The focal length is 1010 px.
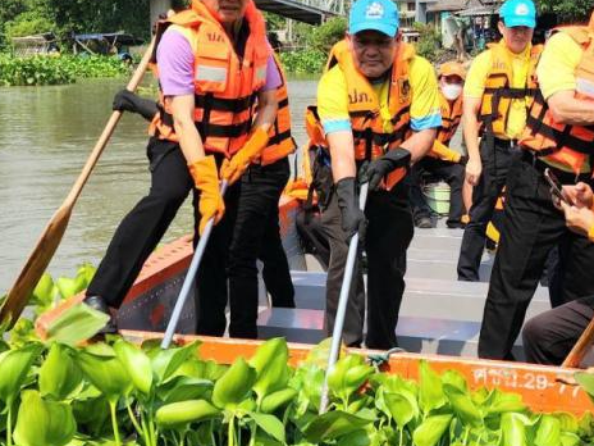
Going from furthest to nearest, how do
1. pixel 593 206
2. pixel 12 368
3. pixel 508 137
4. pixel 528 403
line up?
pixel 508 137 > pixel 593 206 > pixel 528 403 > pixel 12 368

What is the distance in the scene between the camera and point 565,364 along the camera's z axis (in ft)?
10.6

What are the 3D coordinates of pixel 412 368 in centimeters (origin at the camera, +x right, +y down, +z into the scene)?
(38, 48, 334)

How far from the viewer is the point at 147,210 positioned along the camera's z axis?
13.1ft

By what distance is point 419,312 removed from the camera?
5.26 meters

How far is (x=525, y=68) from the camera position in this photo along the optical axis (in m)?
6.10

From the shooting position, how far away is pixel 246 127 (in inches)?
166

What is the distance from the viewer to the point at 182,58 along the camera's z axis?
398 cm

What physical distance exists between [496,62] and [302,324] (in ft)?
7.95

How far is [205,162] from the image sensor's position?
3922mm

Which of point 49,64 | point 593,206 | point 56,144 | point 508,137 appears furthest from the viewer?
point 49,64

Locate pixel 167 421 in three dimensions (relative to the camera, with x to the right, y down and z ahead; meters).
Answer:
(-0.29, 0.44, 2.27)

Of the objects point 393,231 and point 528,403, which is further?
point 393,231

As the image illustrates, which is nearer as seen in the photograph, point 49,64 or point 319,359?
point 319,359

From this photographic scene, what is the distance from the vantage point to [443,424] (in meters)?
2.34

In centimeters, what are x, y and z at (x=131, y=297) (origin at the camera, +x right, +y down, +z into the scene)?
(-70, 31, 430)

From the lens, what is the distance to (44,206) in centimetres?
986

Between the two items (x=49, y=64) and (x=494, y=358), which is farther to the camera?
(x=49, y=64)

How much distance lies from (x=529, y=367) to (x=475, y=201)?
336 centimetres

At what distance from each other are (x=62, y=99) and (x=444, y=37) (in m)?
33.4

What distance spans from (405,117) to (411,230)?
0.55 m

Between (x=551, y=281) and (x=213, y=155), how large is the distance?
6.31ft

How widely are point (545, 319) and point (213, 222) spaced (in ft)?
4.24
